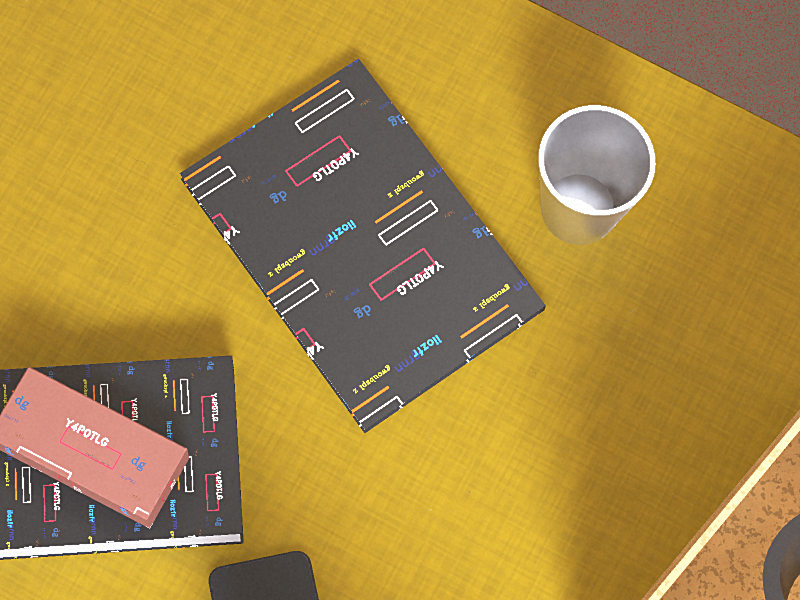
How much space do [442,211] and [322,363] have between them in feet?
0.447

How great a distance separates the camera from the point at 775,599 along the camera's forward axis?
123.3 centimetres

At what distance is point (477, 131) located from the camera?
5.017 feet

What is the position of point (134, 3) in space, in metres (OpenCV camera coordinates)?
(-0.189, -0.211, 1.546)

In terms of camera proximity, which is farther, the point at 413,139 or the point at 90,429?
the point at 413,139

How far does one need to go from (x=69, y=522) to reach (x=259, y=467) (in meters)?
0.134

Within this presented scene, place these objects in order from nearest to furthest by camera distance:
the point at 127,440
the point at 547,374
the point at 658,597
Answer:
the point at 658,597
the point at 127,440
the point at 547,374

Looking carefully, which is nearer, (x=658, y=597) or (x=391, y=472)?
(x=658, y=597)

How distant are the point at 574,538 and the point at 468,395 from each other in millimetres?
120

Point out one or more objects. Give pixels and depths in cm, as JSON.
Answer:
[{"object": "cup", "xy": [592, 172], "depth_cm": 151.3}, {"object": "box", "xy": [90, 447], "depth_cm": 138.5}]

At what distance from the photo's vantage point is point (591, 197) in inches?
59.62

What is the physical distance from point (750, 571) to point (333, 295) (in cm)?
33.4

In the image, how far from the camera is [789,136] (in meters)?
1.538

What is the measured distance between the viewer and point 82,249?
149.1cm

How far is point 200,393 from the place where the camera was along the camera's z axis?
142.9 centimetres

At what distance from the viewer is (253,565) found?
1425 millimetres

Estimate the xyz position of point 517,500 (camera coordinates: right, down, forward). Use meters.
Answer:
(0.079, 0.134, 1.454)

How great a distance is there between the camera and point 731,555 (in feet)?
4.745
